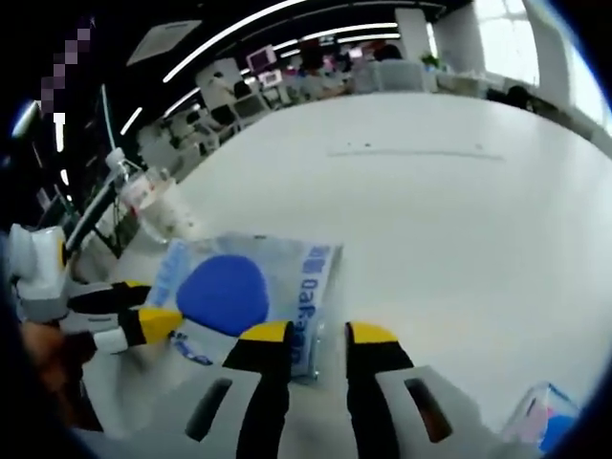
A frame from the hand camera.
Input: what is distance of point x=287, y=207 to the camera
Use cm. Leave out the unit.
Output: 23.6
Input: Depth-wise, how much farther is point x=207, y=276 than point x=336, y=365 (cm)? Leave out the unit.
Output: 6.6
Input: distance point x=361, y=235 and point x=287, y=207
Use cm. Leave out the unit.
Output: 9.9
